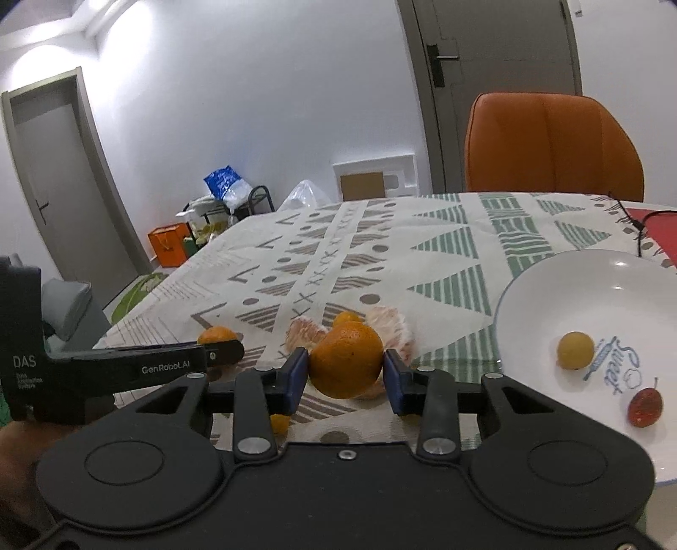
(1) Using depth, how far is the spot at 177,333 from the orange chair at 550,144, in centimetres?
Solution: approx. 81.3 centimetres
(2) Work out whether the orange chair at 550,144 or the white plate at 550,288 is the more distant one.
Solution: the orange chair
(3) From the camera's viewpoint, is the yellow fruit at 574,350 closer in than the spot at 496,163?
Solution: yes
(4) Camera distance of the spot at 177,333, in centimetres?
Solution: approx. 30.9 centimetres
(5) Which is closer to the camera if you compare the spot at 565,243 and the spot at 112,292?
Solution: the spot at 565,243
